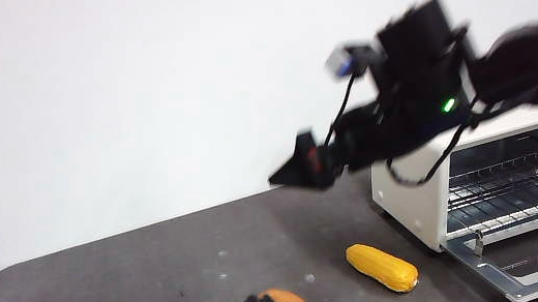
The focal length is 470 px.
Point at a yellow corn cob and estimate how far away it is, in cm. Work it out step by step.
Pixel: (385, 267)
Edge pixels: (375, 279), (387, 254)
Apparent span = √((387 - 375)² + (279 - 254)²) = 28 px
Real span ≈ 4.2 cm
Distance = focal length × real span / apparent span = 470 × 4.2 / 28 = 70.5 cm
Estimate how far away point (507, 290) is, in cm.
59.7
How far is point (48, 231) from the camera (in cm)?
93.8
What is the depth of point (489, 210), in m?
0.779
